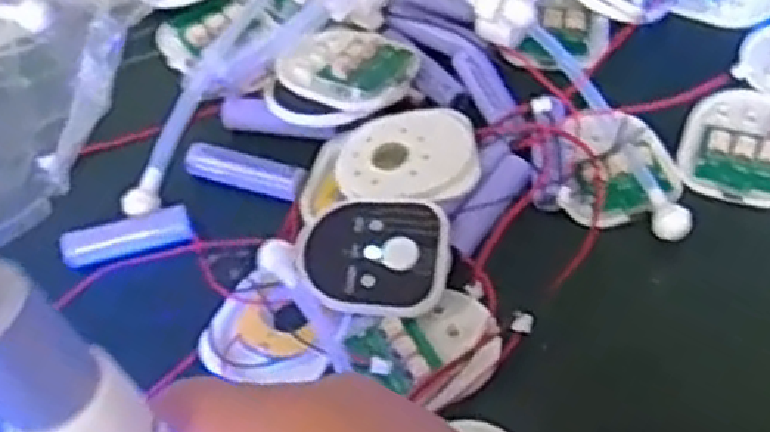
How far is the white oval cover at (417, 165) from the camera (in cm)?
43.4
